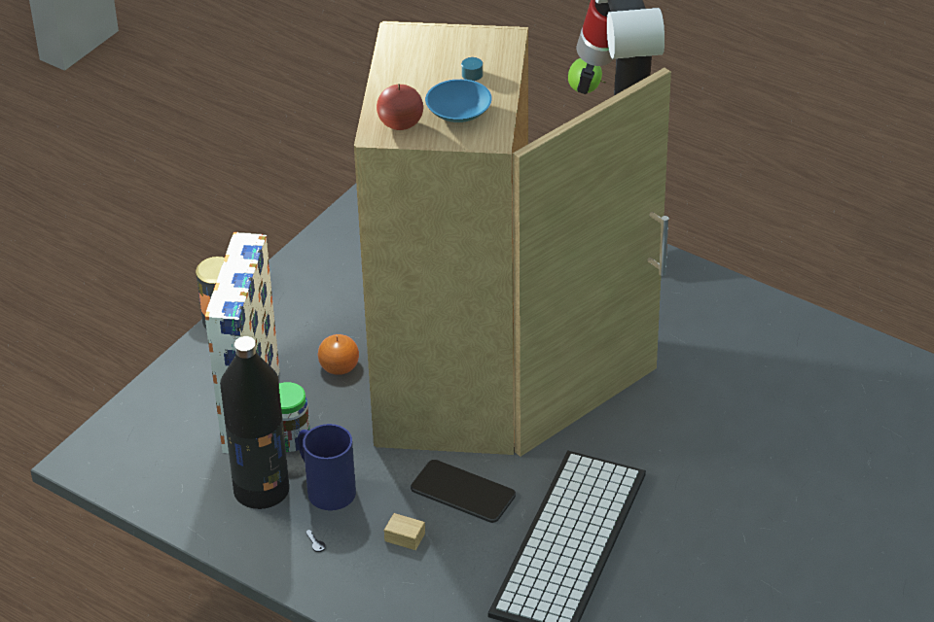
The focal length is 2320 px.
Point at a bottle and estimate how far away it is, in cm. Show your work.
Position in the image: (254, 429)
Edge pixels: (225, 426), (282, 419)
Size in pixels = sqrt((282 - 225)^2 + (426 - 419)^2) = 57 px
Physical size: about 8.6 cm
Distance = focal length * physical size / size in pixels = 2320 * 8.6 / 57 = 350.0 cm
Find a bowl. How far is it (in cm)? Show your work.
Position in the image: (458, 100)
Edge pixels: (425, 100), (490, 100)
Size in pixels = 490 - 425 = 65 px
Physical size: about 9.4 cm
Distance = focal length * physical size / size in pixels = 2320 * 9.4 / 65 = 335.5 cm
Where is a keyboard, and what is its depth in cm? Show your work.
Position in the image: (568, 541)
Edge pixels: (531, 527), (606, 561)
Size in pixels = sqrt((606 - 531)^2 + (561 - 527)^2) = 82 px
Physical size: about 12.9 cm
Distance = focal length * physical size / size in pixels = 2320 * 12.9 / 82 = 365.0 cm
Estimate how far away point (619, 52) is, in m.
3.608
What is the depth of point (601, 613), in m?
3.443
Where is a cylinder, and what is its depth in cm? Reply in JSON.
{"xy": [472, 68], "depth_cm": 340.3}
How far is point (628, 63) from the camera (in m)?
3.643
